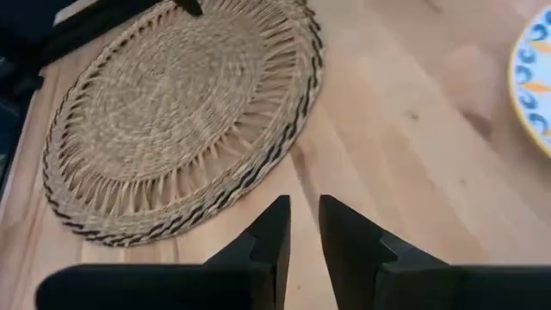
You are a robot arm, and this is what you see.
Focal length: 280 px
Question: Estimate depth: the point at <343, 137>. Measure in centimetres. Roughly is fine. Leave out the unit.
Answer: 23

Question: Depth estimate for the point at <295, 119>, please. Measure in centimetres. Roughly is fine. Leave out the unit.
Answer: 26

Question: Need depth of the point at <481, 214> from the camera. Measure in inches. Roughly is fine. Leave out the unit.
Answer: 7

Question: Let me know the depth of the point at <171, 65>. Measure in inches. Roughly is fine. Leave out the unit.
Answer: 14

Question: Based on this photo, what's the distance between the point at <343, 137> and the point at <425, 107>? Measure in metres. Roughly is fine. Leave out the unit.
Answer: 0.07

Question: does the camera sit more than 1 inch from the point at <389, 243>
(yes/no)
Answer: Yes

